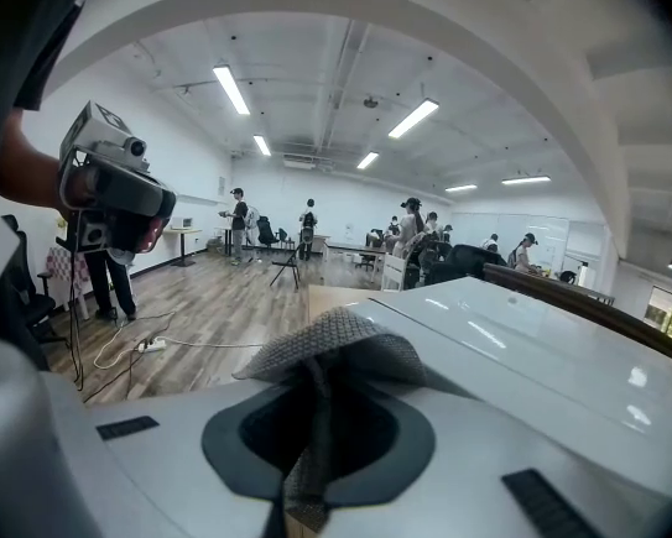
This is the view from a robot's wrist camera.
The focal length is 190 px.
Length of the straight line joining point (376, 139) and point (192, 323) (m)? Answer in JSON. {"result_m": 5.2}
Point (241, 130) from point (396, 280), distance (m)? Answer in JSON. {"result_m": 4.7}
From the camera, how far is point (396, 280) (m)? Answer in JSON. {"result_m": 1.8}
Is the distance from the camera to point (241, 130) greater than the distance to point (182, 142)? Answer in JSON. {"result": true}
